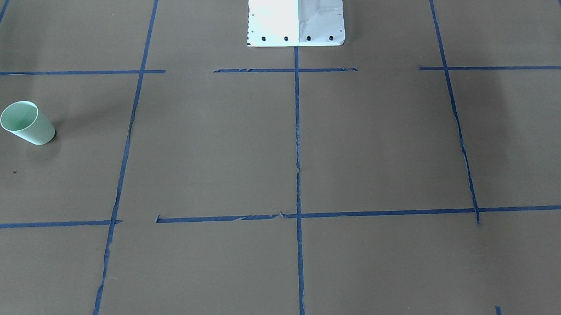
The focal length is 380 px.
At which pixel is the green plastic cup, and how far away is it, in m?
(23, 119), 0.851 m
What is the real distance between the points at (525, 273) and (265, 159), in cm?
62.2
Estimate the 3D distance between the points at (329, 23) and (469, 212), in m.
0.622
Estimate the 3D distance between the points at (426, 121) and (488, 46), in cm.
32.3
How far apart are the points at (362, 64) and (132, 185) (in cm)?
64.1
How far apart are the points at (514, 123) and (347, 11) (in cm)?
54.7
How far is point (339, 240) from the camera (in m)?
0.816
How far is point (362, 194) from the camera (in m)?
0.862
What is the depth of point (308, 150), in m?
0.897
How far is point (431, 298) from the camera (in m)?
0.777
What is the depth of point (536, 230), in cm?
84.6
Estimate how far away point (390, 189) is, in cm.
87.2
